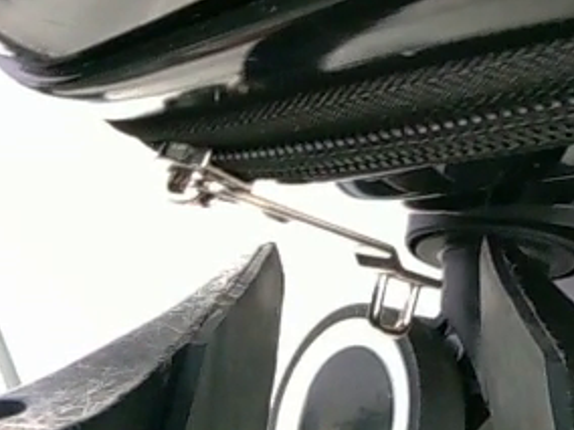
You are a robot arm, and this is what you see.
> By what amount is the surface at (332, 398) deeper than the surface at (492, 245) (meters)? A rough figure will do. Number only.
0.04
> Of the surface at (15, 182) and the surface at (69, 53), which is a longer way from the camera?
surface at (15, 182)
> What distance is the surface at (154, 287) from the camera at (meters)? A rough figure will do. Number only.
0.34
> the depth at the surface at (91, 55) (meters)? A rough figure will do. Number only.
0.10
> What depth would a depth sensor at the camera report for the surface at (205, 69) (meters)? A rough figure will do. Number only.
0.09
